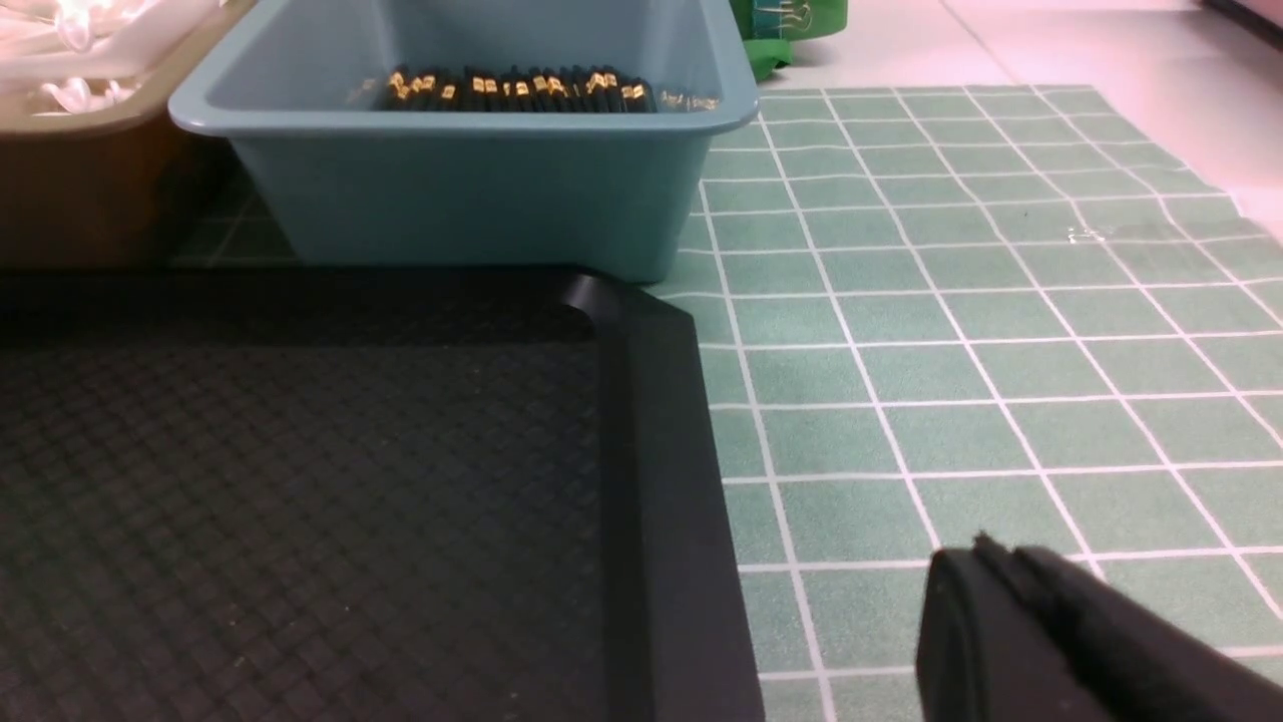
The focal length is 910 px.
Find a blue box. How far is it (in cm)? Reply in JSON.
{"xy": [481, 200], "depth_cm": 36.5}
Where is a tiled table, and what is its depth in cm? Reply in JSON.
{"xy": [952, 352], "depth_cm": 36.2}
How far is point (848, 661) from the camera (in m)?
0.250
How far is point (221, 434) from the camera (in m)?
0.311
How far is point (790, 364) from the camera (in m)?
0.355
